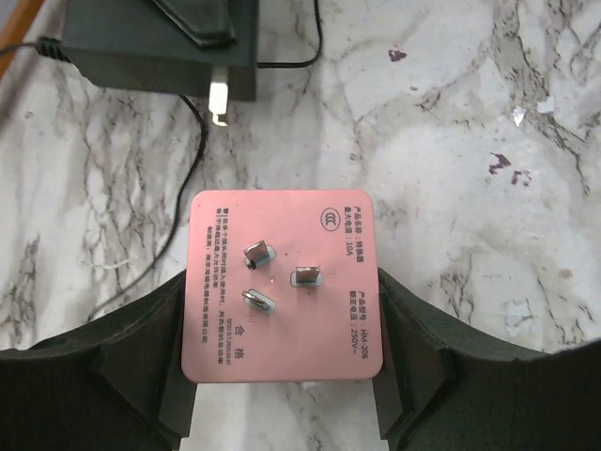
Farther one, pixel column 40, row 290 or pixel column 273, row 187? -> Pixel column 40, row 290.
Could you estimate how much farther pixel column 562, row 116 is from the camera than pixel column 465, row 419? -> Roughly 102 mm.
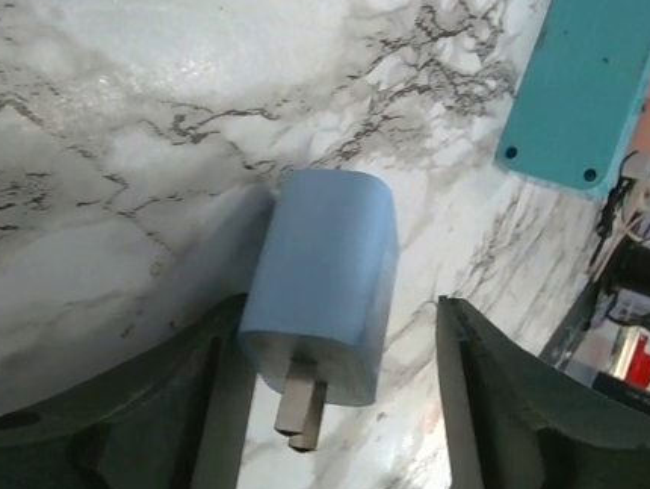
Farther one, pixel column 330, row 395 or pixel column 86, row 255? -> Pixel column 330, row 395.
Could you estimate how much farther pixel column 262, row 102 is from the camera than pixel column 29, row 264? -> Roughly 31 mm.
